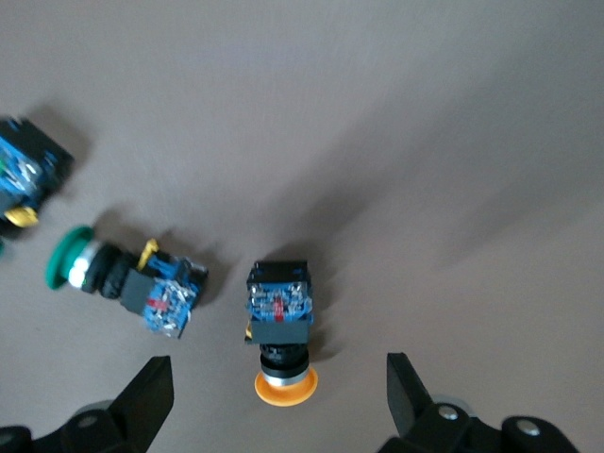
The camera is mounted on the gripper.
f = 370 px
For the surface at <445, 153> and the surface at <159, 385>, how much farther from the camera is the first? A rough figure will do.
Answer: Something like 0.06 m.
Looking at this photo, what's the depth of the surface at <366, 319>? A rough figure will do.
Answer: Maybe 0.23 m.
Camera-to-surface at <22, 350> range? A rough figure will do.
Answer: It's roughly 0.24 m from the lens.
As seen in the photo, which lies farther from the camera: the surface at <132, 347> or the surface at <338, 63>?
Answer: The surface at <132, 347> is more distant.
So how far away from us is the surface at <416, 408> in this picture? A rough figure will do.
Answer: Somewhere near 0.11 m.
